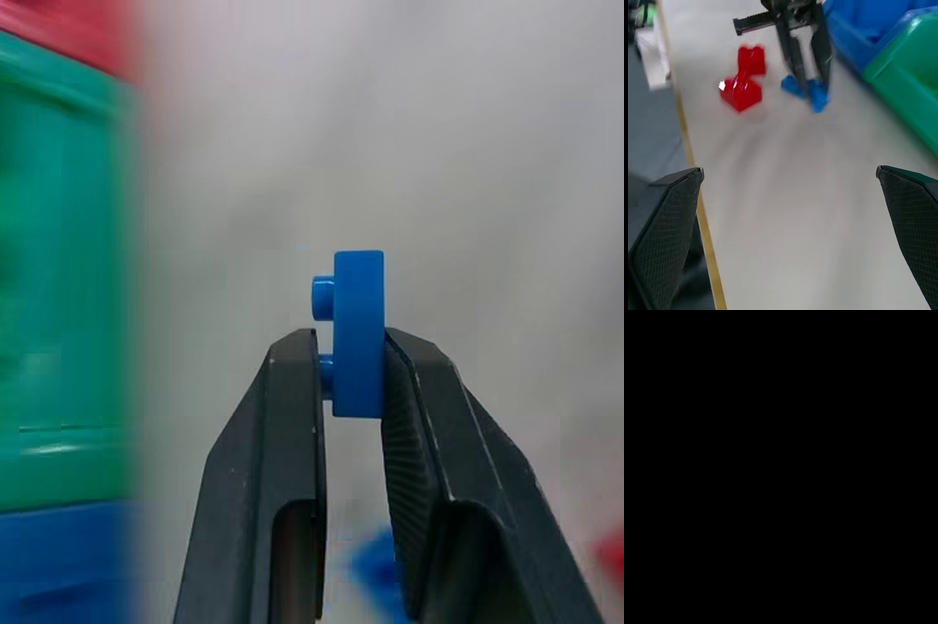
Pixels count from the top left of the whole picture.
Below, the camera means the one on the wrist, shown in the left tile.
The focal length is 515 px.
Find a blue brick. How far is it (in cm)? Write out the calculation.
Location: (356, 331)
Endpoints: (347, 251), (350, 416)
Size in the image = sqrt((350 - 347)^2 + (416 - 251)^2) = 165 px
Real size ≈ 2.9 cm
Distance from the camera = focal length * real size / size in the image = 515 * 2.9 / 165 = 9.1 cm
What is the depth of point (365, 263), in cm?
9.0
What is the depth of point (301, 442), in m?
0.065
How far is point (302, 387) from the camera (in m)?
0.073
